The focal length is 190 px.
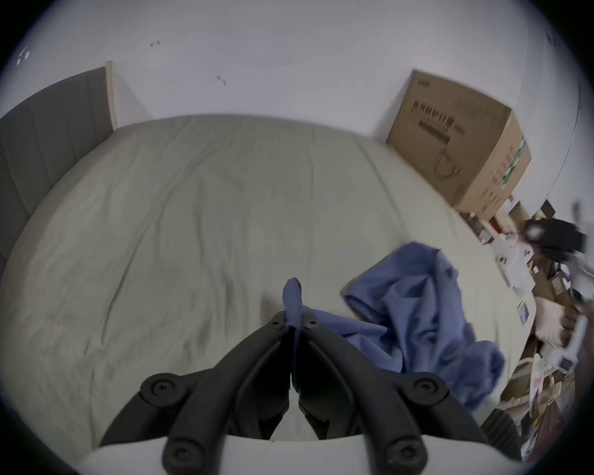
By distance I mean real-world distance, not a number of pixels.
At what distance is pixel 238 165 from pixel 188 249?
9.15 inches

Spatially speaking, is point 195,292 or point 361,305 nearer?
point 195,292

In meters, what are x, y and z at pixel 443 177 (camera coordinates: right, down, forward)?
(0.614, -0.248, 0.599)

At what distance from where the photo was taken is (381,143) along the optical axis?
0.855 meters

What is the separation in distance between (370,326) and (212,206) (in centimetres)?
27.9

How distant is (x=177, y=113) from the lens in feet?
2.028

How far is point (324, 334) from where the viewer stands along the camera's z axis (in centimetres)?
8.1

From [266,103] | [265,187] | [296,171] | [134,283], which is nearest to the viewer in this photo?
[134,283]

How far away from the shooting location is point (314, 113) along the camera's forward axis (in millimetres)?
780

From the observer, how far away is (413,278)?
242mm

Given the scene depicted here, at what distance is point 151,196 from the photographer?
0.260m

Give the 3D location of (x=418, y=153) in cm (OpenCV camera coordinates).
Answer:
(58.5, -40.2, 72.1)

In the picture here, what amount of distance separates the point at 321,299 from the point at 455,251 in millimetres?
409

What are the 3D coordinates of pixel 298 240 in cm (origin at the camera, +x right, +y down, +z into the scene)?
(0.2, 0.5, 27.0)

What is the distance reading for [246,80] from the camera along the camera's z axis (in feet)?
1.971

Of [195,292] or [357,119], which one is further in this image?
[357,119]

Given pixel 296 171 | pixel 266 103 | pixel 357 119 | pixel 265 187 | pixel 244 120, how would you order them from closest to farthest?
1. pixel 265 187
2. pixel 296 171
3. pixel 244 120
4. pixel 266 103
5. pixel 357 119

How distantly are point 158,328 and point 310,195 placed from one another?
0.322m

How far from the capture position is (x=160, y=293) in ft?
0.562

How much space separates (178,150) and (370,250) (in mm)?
495

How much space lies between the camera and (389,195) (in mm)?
443

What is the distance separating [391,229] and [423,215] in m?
0.182

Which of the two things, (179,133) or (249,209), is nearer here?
(249,209)
